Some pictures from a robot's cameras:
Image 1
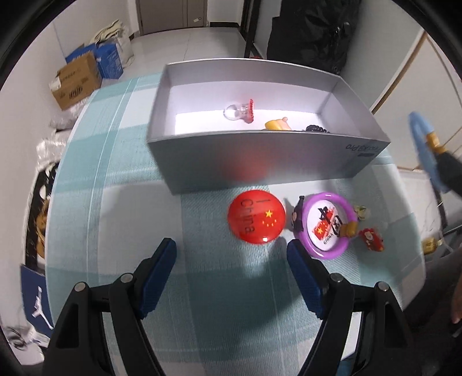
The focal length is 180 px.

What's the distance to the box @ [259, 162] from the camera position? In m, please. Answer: 0.110 metres
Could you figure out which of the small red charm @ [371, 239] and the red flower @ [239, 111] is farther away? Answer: the red flower
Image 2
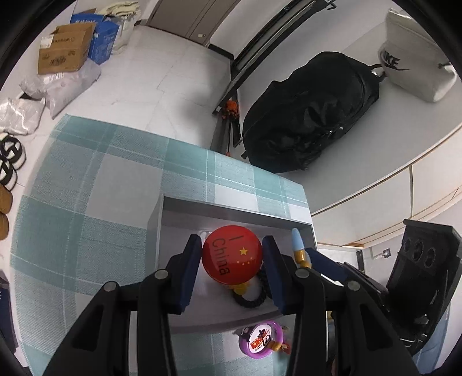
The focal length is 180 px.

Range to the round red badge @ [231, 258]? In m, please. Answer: 0.112 metres
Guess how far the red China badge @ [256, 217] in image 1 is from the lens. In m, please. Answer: 0.126 metres
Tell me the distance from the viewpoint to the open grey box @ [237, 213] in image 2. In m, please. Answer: 0.156 metres
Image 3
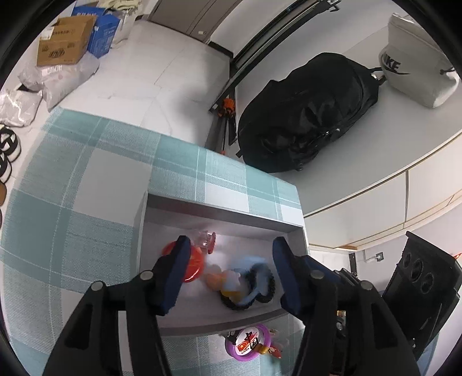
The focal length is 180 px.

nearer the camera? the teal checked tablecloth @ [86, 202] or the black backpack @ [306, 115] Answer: the teal checked tablecloth
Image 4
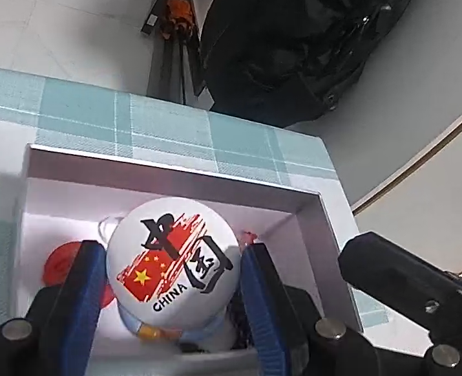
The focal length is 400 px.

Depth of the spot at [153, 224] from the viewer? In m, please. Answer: 0.123 metres
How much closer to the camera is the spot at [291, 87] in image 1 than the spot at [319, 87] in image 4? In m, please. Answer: 0.348 metres
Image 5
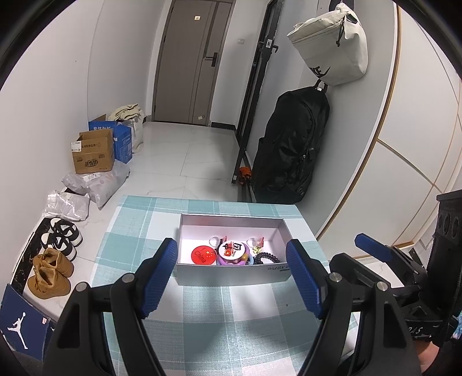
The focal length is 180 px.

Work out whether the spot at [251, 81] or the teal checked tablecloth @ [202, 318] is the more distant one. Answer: the spot at [251, 81]
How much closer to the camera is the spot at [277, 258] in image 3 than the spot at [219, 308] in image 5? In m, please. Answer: 0.115 metres
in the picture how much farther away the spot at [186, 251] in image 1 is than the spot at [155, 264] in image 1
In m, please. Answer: 0.036 metres
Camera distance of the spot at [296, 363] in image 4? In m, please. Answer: 0.075 metres
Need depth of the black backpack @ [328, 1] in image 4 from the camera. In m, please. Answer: 0.427 metres
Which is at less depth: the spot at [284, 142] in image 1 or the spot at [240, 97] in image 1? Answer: the spot at [284, 142] in image 1
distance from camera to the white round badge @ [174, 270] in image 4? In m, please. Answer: 0.118 metres
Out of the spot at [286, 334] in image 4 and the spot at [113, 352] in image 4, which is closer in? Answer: the spot at [286, 334] in image 4
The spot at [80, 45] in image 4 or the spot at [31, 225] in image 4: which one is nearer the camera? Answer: the spot at [31, 225] in image 4
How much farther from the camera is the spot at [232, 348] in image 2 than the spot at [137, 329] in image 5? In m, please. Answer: 0.095 metres
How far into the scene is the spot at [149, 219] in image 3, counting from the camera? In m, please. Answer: 0.153 metres
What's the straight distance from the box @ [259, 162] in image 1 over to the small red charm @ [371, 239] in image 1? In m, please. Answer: 0.123 metres
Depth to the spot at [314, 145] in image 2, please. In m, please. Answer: 0.407 metres
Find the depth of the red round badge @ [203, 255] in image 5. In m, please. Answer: 0.285 metres
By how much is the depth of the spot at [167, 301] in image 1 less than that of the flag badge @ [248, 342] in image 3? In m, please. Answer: 0.053 metres
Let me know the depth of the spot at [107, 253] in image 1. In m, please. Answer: 0.109 metres
